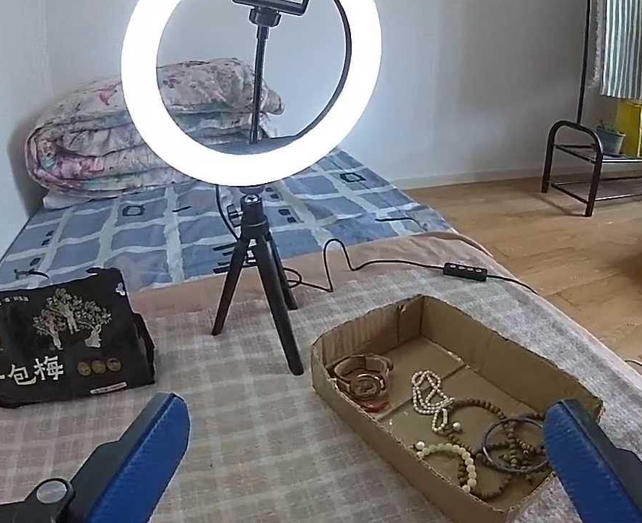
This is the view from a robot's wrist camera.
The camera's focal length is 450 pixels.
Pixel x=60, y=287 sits 41.4 centimeters from the camera.
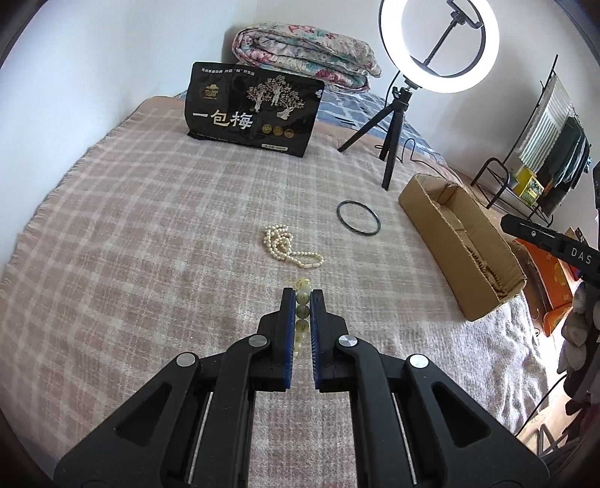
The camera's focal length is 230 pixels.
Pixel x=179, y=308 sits 18.5 centimeters from the camera.
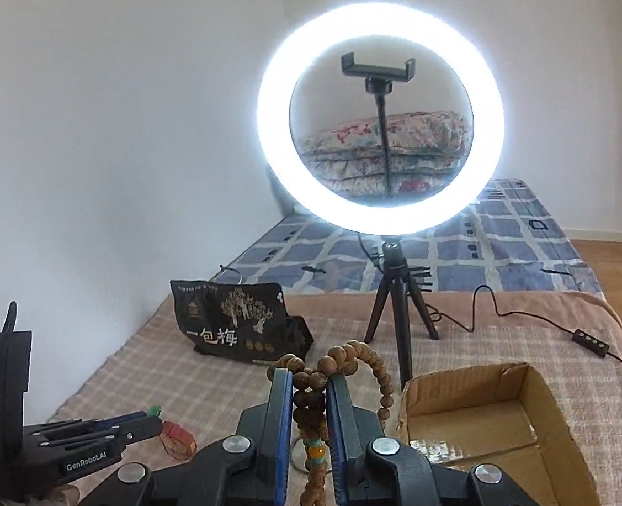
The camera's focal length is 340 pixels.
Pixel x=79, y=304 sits 56.9 centimeters from the camera.
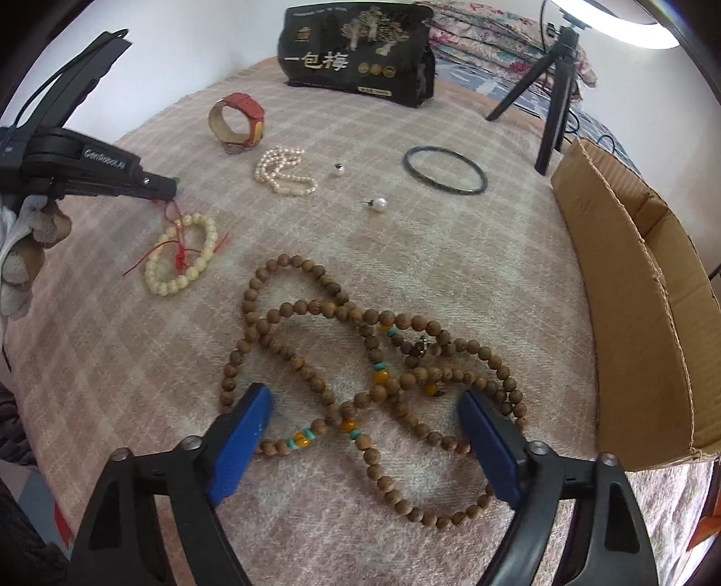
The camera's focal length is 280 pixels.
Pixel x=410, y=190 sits 17.6 centimeters from the camera.
